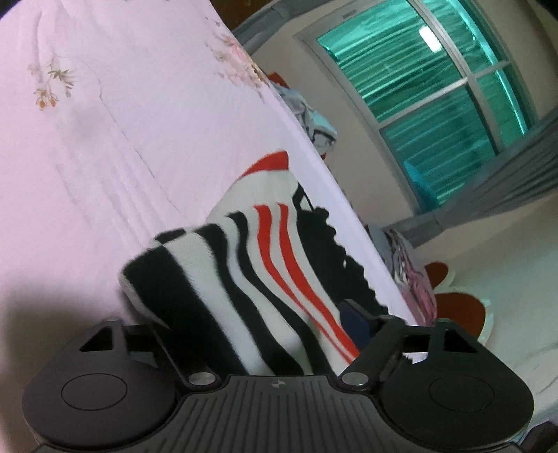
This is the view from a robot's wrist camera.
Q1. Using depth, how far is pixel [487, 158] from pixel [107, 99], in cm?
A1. Measured in 3D, the distance from pixel [487, 158] to pixel [107, 99] is 225.2 cm.

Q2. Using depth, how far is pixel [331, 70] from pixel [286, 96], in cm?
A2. Measured in 3D, the distance from pixel [331, 70] to pixel [286, 96] is 64.2 cm.

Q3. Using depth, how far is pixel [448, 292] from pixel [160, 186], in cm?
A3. Measured in 3D, the distance from pixel [448, 292] to pixel [160, 186] is 187.7 cm.

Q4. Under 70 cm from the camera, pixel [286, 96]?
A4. Nope

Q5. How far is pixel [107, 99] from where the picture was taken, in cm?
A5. Pixel [107, 99] is at a depth of 12.8 cm.

